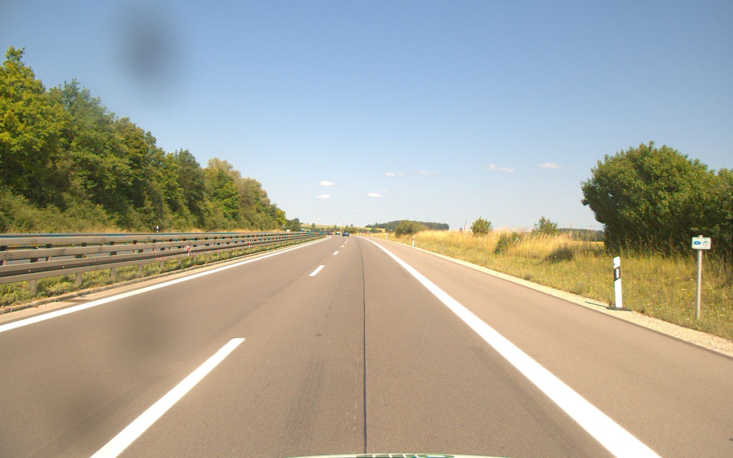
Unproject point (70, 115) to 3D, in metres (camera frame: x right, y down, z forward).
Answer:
(-28.24, -9.74, 57.56)

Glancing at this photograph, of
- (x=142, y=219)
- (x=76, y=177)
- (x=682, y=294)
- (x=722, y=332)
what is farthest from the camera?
(x=142, y=219)

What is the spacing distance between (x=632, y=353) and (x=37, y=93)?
51.8m

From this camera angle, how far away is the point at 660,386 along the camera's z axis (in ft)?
20.3

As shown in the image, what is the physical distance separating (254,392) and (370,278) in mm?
13779

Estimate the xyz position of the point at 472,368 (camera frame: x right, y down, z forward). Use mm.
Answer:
(1108, 1524, 6866)

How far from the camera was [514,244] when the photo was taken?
34355 mm

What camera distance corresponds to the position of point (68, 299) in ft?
42.6

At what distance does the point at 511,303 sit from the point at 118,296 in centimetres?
855

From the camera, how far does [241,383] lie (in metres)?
6.15

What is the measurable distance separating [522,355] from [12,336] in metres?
6.96

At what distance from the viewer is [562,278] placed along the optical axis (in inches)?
845

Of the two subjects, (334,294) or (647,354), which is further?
(334,294)

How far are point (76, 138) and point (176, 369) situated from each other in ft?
187

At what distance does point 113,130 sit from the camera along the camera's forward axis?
6148 centimetres

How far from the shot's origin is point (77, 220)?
2115 inches

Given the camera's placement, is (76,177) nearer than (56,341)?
No

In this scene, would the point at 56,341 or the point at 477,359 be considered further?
the point at 56,341

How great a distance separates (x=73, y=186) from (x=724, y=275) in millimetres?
52958

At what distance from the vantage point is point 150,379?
20.7 ft

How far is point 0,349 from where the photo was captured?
25.3 ft

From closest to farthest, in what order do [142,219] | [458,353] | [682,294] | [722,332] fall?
[458,353]
[722,332]
[682,294]
[142,219]

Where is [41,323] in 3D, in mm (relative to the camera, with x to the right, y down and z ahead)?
(-5236, 1472, 9747)
